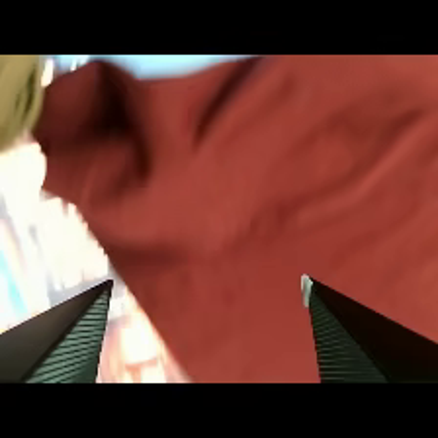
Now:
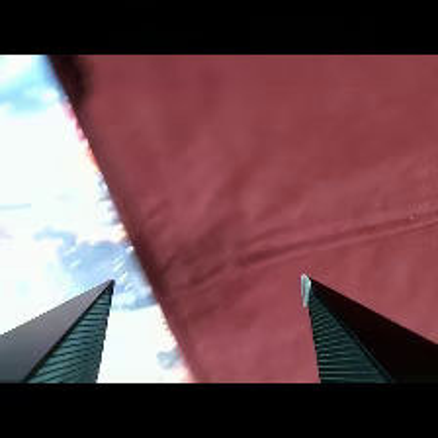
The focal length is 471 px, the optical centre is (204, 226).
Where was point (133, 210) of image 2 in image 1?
moved
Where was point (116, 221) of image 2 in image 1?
moved
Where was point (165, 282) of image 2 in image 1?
moved
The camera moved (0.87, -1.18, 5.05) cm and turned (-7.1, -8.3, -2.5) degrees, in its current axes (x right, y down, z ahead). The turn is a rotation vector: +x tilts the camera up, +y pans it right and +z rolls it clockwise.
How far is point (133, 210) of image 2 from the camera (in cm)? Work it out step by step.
Same point in image 1: it moved, so can't triangulate
Depth by eye ≈ 20.6 cm
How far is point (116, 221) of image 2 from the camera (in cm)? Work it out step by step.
Same point in image 1: it moved, so can't triangulate
Depth by eye ≈ 20.9 cm
